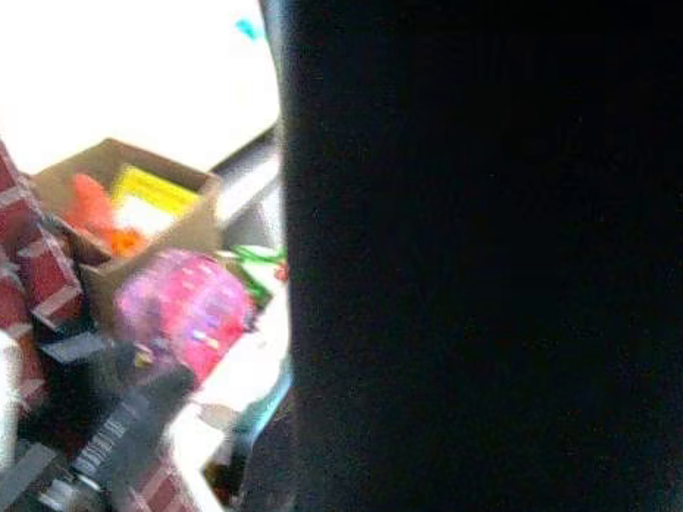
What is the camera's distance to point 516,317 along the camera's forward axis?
0.197 ft

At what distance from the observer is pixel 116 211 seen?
42.11 inches

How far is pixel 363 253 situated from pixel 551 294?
0.064 ft

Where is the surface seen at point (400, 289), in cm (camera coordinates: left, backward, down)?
(-0.6, -6.1, 0.3)

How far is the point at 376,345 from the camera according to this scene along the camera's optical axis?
6.3 cm

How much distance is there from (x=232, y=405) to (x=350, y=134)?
2.842 ft

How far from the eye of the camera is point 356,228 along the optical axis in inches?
2.38

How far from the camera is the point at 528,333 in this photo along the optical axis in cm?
6.0

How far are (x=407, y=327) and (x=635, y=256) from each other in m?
0.02

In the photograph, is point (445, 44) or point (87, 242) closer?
point (445, 44)

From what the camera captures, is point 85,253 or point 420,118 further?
point 85,253

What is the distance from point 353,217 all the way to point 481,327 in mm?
17

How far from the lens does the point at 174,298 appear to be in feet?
2.81

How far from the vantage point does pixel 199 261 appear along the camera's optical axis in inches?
36.53

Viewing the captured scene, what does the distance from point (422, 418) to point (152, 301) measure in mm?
830

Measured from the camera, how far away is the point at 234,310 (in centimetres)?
91.2

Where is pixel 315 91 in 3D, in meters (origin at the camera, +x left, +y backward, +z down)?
(0.003, -0.059, -0.016)

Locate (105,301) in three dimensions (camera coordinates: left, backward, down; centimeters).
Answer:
(33.9, -86.9, 6.6)

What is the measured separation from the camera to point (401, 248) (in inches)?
2.37
